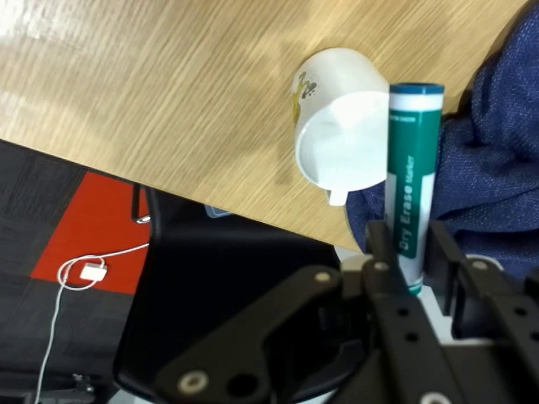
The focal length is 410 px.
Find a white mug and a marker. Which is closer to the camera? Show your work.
White mug: at (343, 140), depth ≈ 29.4 cm
Marker: at (414, 156), depth ≈ 14.3 cm
Depths: 14.3 < 29.4
Closer to the camera: marker
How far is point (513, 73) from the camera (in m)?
0.36
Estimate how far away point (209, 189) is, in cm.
41.2
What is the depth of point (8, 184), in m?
1.16
